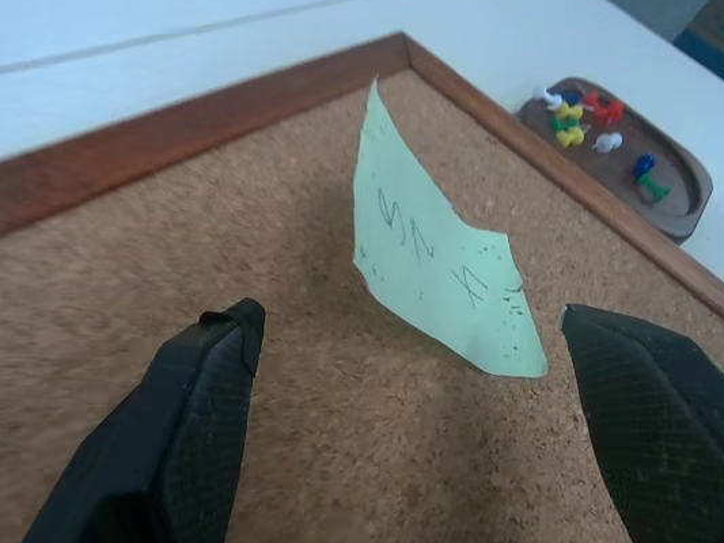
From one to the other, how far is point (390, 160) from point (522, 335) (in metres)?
0.062

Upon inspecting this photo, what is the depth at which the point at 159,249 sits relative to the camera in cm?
12.6

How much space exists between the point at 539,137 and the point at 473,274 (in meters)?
0.093

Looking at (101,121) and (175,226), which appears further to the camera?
(101,121)

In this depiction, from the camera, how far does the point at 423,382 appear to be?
12.9 centimetres

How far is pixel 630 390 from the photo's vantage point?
7.7 cm

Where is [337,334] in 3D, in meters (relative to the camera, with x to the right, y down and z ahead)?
(-0.006, 0.015, 0.128)

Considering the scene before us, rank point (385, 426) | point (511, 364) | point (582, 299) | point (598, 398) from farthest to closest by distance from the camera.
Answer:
1. point (582, 299)
2. point (511, 364)
3. point (385, 426)
4. point (598, 398)

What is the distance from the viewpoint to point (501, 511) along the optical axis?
0.380 feet

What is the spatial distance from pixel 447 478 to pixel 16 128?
5.51 inches

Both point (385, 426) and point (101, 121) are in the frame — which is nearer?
point (385, 426)

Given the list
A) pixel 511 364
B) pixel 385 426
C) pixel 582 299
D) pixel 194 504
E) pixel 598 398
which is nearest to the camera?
pixel 194 504

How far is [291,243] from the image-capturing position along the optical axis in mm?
140

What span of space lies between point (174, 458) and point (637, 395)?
62 mm

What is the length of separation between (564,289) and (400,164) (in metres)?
0.073

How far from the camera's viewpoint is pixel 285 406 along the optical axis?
0.368ft

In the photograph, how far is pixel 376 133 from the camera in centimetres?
12.4

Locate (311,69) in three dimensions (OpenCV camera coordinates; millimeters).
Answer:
(-17, -70, 185)

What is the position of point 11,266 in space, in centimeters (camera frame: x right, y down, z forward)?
(-7.2, -0.1, 11.0)

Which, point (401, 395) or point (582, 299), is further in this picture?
point (582, 299)

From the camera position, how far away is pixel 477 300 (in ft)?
0.491

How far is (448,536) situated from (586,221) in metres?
0.130

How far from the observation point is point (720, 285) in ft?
0.650
